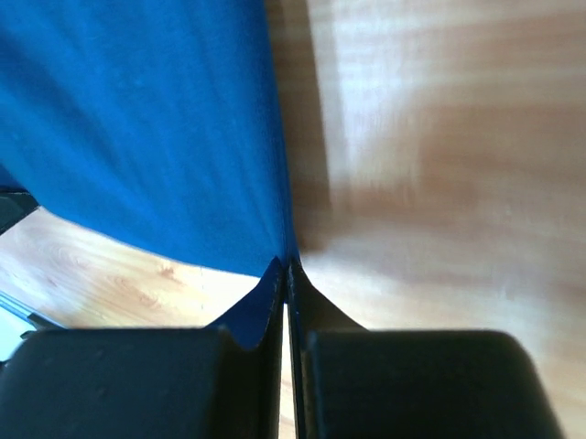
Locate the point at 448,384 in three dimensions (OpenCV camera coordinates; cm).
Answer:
(1.4, 1.5, 3.1)

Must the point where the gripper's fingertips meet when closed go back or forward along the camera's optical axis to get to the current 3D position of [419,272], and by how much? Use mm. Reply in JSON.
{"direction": "back", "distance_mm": 19}

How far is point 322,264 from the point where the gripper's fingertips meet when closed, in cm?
1.7

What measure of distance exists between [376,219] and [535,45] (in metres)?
0.07

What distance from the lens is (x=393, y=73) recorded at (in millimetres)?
97

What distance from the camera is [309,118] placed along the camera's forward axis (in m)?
0.12

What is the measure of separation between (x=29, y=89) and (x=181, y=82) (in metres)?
0.12

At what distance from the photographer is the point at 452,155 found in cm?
10.1

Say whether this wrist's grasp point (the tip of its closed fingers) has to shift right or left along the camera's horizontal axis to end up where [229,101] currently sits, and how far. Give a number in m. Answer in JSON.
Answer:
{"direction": "left", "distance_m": 0.019}

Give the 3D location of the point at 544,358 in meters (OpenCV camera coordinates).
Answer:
(0.090, 0.049, 0.123)

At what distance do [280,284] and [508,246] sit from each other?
71mm

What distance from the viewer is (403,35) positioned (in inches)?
3.56

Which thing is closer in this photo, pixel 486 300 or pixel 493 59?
pixel 493 59

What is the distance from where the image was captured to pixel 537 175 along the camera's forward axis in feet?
0.30

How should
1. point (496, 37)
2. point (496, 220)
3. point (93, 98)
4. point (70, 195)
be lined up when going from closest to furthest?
point (496, 37) < point (496, 220) < point (93, 98) < point (70, 195)

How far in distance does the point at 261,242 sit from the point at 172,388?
0.13m

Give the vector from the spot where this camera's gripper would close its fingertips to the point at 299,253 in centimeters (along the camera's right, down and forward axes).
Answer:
(0.6, -0.4, 1.0)

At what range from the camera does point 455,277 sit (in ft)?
0.40

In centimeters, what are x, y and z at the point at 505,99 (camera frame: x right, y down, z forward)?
(5.4, -2.9, 8.7)

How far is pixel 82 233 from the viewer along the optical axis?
0.28 meters

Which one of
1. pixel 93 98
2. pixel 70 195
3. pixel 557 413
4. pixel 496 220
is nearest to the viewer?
pixel 496 220

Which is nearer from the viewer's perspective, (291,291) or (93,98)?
(291,291)

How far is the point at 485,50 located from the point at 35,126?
0.758 feet

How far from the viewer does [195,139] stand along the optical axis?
0.464 feet

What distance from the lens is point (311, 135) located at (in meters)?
0.12

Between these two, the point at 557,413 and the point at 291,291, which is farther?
the point at 557,413
